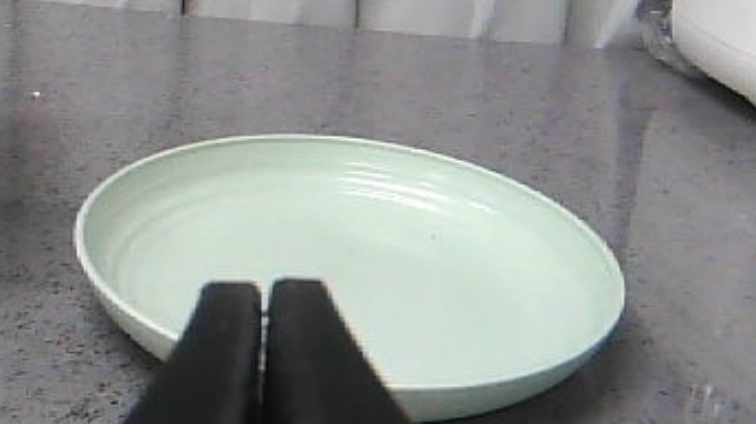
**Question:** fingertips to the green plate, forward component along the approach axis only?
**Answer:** 10.6 inches

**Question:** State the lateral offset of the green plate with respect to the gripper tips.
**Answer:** right: 3.5 inches

